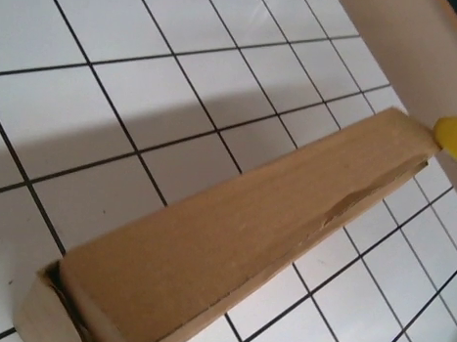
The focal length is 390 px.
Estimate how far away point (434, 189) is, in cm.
59.9
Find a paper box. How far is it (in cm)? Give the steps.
Position in the image: (240, 237)
Edges: (205, 190), (252, 292)
Size in pixels = √((252 - 205)² + (292 - 190)²) = 112 px
Actual size ≈ 5.1 cm
Distance = focal length · actual size / size in pixels = 390 · 5.1 / 112 = 17.8 cm
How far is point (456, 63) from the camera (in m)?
0.63
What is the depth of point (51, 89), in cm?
34.0
